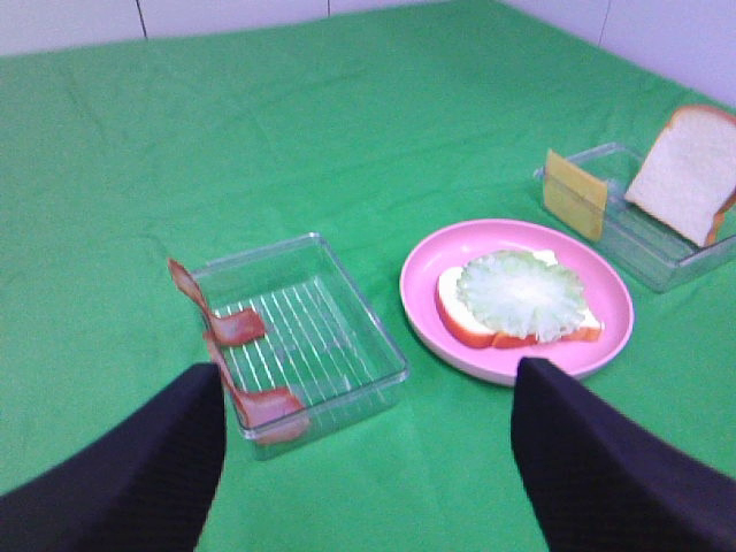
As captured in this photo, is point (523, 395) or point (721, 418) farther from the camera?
point (721, 418)

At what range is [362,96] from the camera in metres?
0.915

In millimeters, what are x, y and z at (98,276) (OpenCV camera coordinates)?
(-273, 26, 584)

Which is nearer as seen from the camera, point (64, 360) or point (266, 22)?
point (64, 360)

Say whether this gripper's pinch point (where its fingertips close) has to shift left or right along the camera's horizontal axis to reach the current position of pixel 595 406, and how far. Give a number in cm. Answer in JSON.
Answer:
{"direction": "right", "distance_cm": 3.8}

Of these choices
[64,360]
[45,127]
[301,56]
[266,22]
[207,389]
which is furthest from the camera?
[266,22]

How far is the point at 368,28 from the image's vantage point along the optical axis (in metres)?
1.150

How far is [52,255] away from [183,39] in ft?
2.082

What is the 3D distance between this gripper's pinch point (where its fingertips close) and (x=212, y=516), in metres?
0.333

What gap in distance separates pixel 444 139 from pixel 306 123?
0.674 feet

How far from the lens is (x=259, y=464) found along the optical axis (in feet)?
1.395

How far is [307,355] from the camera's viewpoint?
0.503 meters

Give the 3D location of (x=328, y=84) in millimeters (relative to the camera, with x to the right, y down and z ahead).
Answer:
(-63, -277, 948)

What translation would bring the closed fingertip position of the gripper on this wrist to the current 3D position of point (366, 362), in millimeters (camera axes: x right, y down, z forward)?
(0, 66, 375)

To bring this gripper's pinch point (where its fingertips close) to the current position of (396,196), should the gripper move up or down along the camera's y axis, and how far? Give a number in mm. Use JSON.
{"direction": "up", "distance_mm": 99}

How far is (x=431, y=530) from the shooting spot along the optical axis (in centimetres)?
39.1

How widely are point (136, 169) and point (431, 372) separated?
1.585 feet

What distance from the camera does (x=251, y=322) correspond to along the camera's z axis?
52.8cm

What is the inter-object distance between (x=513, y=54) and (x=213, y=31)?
58.6 cm

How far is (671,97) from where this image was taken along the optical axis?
916 millimetres

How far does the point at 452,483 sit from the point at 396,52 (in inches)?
32.87

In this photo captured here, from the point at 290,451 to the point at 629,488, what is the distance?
39.0 centimetres

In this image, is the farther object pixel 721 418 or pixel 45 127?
pixel 45 127

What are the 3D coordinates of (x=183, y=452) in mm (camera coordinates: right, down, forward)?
(-31, 34, 96)

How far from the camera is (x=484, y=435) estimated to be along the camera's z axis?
1.465 feet

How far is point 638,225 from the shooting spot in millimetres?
653

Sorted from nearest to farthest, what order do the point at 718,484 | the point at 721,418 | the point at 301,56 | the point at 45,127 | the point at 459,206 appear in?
the point at 718,484 < the point at 721,418 < the point at 459,206 < the point at 45,127 < the point at 301,56
